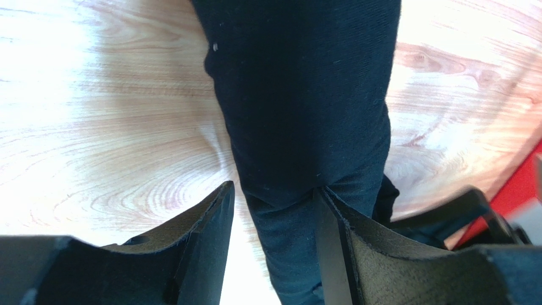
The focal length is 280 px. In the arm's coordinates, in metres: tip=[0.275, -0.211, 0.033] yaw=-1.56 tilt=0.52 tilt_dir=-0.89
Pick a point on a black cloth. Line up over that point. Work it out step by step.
Black cloth: at (299, 95)
Spot straight below the gripper: (273, 190)
Offset right in the picture ≈ 0.009 m
Offset up in the picture ≈ 0.055 m
Picture right, in the arm's axes = (cos(yaw), sin(yaw)) = (cos(-1.56), sin(-1.56)) = (0.011, -1.000)
Picture up, in the arm's axes = (-sin(yaw), cos(yaw)) = (1.000, 0.011)
Move = offset right · picture right + offset up · picture up = 0.009 · (0.011, -1.000) + 0.055 · (1.000, 0.011) = (0.055, -0.008) m
New position = tip + move = (0.275, -0.211) + (0.055, -0.008) = (0.330, -0.219) m
Length of the move = √(0.055² + (-0.008)²) = 0.056 m
Lined up already (within 0.02 m)? 0.056 ≥ 0.02, so no
